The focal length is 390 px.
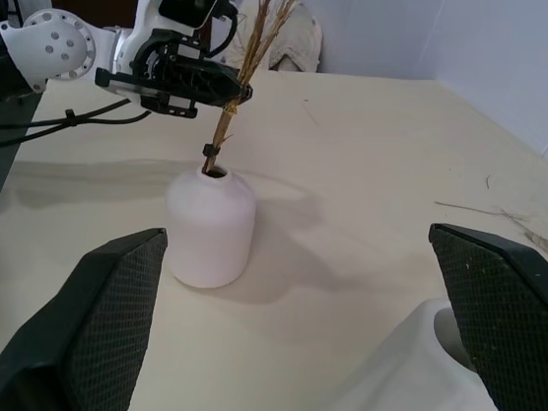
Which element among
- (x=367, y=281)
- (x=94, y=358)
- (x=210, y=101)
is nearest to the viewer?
(x=94, y=358)

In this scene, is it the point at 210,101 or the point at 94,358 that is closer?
the point at 94,358

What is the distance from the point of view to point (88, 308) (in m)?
0.062

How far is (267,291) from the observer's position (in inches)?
13.05

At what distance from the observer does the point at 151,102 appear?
297 millimetres

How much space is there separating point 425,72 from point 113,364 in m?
0.958

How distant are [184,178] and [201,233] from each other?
0.042 m

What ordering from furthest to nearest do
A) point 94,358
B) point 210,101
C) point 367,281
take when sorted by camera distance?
point 367,281, point 210,101, point 94,358

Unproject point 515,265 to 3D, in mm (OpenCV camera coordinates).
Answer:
(45, 11, 72)

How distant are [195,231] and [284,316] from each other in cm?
10.1

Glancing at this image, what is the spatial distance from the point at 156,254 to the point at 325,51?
1.262m

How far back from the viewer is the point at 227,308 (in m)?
0.310

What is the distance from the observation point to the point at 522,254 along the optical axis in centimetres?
7.5

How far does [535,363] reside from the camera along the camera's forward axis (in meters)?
0.065

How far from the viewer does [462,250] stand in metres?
0.088

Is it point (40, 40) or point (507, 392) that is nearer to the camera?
point (507, 392)

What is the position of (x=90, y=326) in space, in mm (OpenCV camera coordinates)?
(-29, 19, 61)

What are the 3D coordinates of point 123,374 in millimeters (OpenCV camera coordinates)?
(-28, 32, 73)

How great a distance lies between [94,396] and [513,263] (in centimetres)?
7.7

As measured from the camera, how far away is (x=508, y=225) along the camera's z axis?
47.4cm

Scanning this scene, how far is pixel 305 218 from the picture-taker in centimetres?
41.3

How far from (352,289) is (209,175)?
16.4 centimetres
